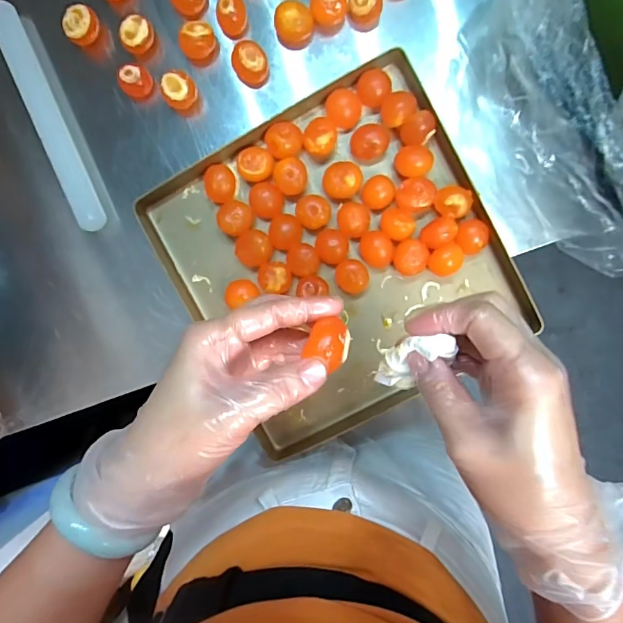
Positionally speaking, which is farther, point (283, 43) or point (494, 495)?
point (283, 43)

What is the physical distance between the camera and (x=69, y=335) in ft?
3.006

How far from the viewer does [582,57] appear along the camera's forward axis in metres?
0.322

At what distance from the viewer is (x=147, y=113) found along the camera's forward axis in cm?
43.7

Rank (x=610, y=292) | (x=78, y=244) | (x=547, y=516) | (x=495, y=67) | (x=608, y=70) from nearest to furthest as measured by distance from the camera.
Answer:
(x=547, y=516)
(x=608, y=70)
(x=495, y=67)
(x=78, y=244)
(x=610, y=292)

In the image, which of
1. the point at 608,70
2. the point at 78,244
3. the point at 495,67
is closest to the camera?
the point at 608,70

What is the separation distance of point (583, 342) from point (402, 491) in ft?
3.864

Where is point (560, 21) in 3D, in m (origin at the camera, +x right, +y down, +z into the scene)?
(0.175, -0.204, 0.324)

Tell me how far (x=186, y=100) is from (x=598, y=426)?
1.502 metres

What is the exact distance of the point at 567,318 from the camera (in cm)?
131.6

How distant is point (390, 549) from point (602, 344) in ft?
4.251

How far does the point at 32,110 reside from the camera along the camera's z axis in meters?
0.422

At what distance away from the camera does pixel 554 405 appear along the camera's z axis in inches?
7.78

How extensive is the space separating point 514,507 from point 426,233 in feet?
0.854

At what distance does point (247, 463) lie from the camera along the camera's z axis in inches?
18.49

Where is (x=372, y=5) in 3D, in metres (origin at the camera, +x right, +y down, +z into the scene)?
(0.053, -0.264, 0.394)

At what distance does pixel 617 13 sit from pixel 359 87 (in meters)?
0.189

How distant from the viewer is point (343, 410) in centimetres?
43.5

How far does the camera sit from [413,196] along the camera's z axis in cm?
40.0

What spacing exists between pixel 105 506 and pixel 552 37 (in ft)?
1.374

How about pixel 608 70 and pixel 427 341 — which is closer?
pixel 427 341

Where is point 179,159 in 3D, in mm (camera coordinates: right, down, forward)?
(-128, -147, 434)

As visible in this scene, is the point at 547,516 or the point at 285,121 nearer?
the point at 547,516
